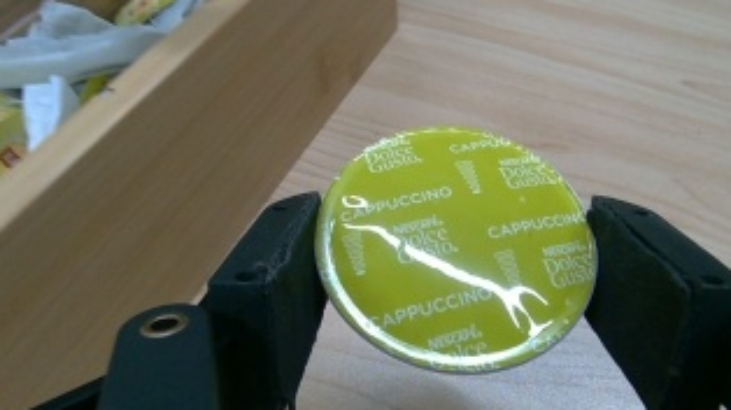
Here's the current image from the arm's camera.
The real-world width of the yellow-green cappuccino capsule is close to 4.6 centimetres.
